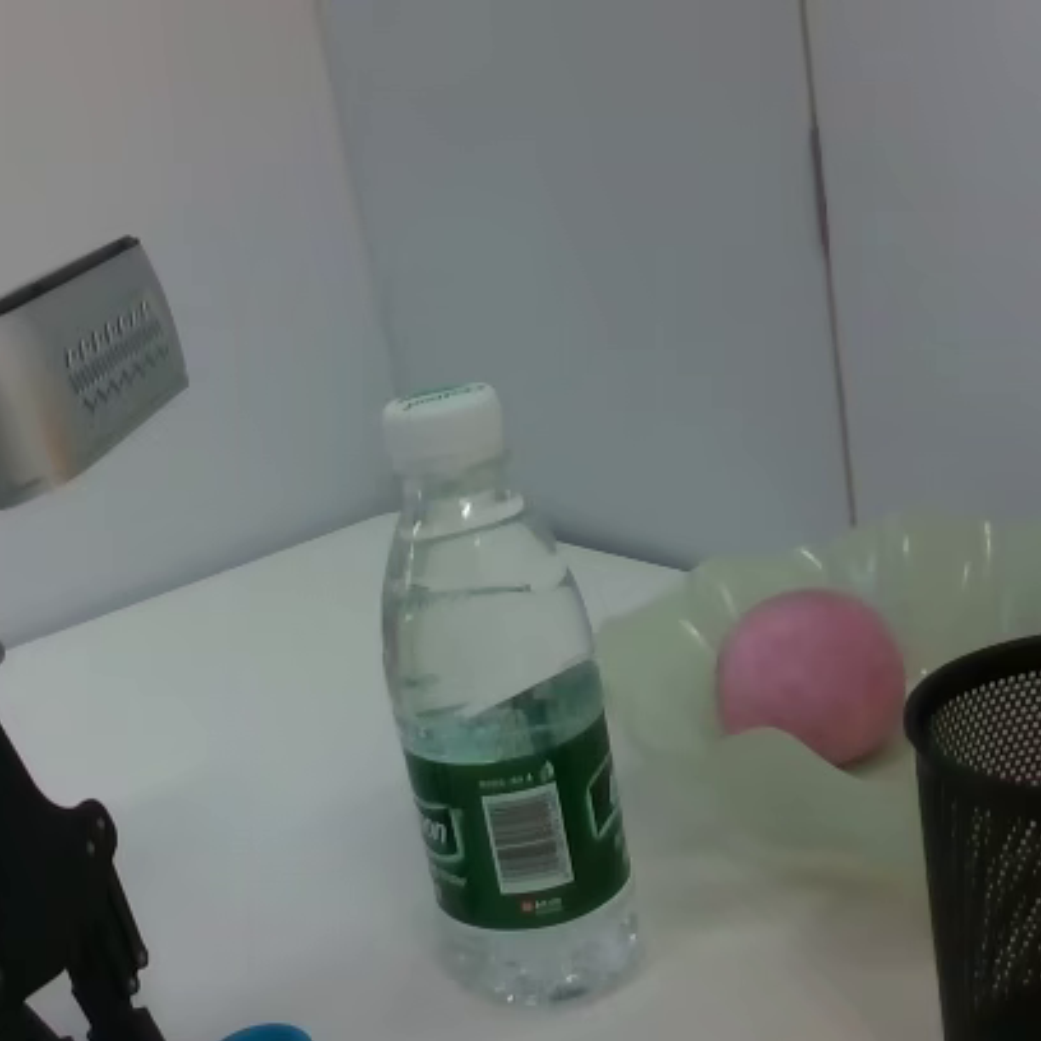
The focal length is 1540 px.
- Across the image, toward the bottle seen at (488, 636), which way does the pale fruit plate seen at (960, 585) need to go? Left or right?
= left
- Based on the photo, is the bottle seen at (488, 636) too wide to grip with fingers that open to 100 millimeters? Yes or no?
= no
